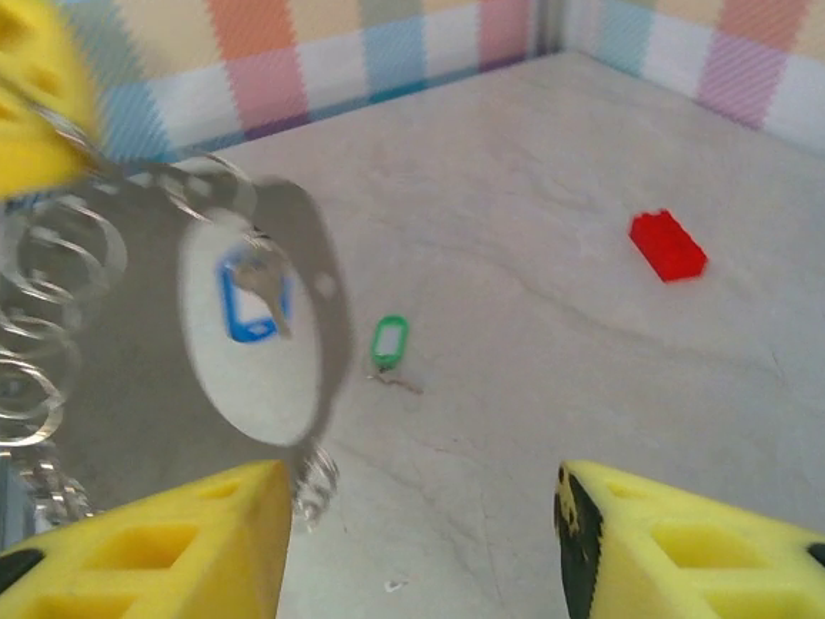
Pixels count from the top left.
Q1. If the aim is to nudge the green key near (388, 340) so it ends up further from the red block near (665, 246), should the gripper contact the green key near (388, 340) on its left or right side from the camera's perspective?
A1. Right.

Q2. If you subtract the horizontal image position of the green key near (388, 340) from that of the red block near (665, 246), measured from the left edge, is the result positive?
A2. Yes.

